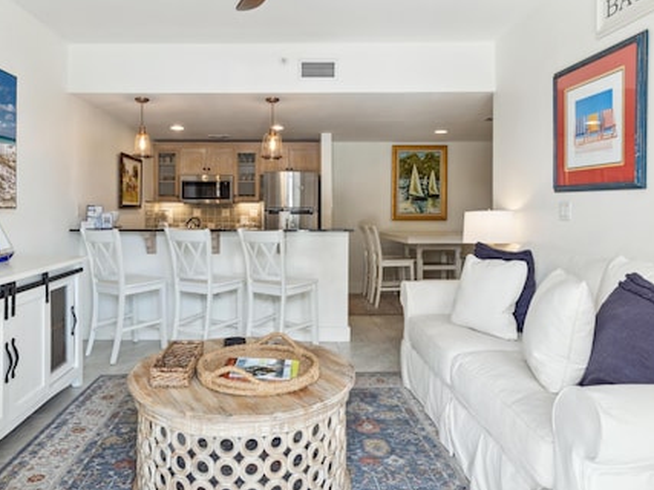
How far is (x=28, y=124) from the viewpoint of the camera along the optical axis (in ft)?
10.0

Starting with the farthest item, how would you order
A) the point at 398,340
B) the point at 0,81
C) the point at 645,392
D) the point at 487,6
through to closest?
the point at 398,340, the point at 487,6, the point at 0,81, the point at 645,392

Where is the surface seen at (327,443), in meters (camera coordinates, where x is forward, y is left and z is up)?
(1.77, 0.01, -0.74)

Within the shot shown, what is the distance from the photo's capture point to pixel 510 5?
3221mm

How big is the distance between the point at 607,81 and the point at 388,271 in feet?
15.0

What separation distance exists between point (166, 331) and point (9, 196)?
1.62 metres

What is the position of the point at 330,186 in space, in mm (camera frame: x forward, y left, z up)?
(6357, -20, 799)

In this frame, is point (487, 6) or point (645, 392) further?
point (487, 6)

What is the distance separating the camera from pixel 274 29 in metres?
3.49

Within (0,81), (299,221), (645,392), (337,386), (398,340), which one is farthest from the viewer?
(299,221)

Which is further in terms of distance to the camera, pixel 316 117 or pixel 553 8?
pixel 316 117

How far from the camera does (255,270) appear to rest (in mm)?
3976

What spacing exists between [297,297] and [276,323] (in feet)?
0.98

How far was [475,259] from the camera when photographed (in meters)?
2.92

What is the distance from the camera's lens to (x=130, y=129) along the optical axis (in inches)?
212

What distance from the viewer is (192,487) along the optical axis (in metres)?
1.59

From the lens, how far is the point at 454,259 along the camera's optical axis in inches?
268

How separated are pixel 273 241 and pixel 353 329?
1.53m

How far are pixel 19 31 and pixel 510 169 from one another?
3.60m

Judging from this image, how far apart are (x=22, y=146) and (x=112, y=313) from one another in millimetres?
1712

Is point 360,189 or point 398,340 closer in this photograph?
point 398,340

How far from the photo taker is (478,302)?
2624 mm

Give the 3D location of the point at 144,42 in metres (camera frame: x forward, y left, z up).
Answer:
(3.67, 1.49, 1.66)
